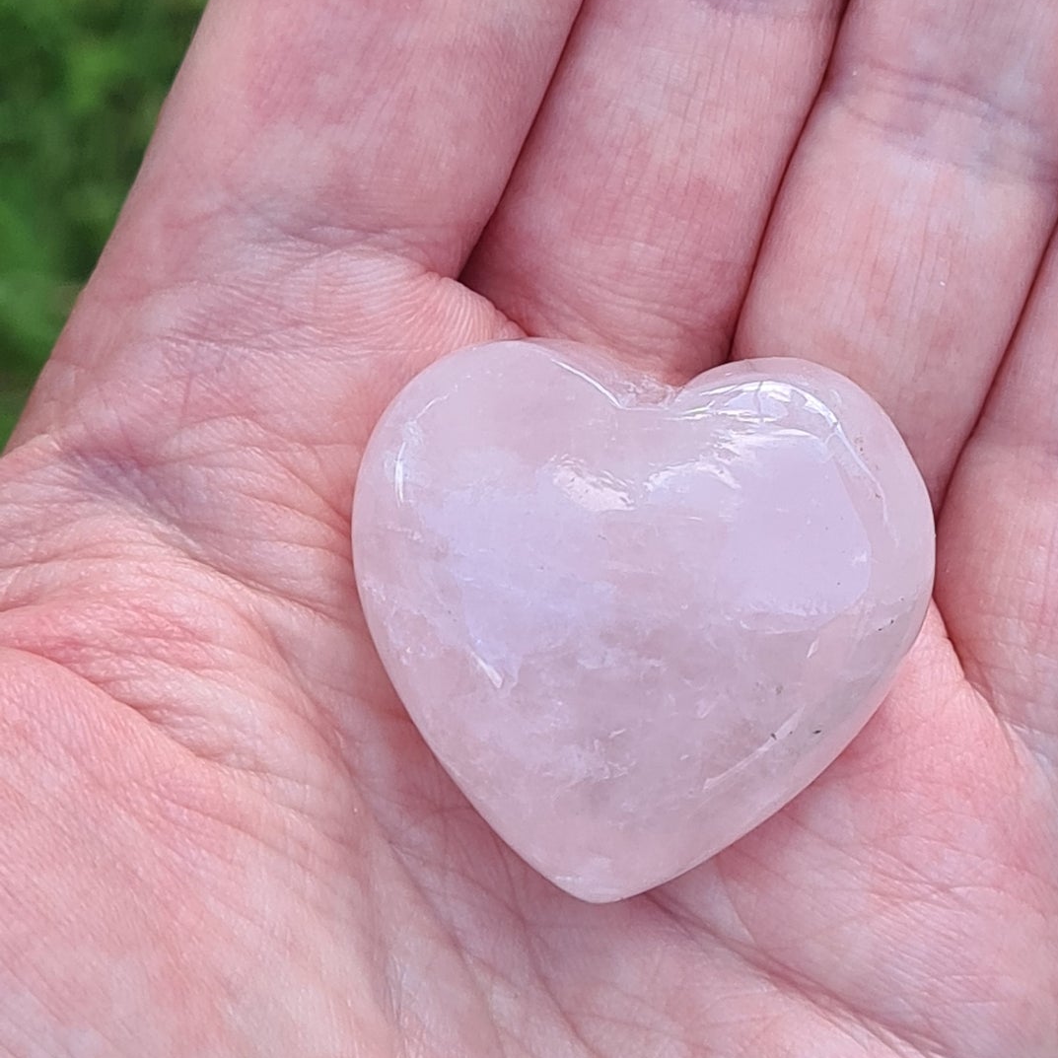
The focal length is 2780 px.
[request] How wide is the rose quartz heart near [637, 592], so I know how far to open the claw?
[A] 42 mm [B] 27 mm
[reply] [A] 42 mm
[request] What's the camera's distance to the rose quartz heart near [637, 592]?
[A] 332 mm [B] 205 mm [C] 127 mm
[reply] [B] 205 mm
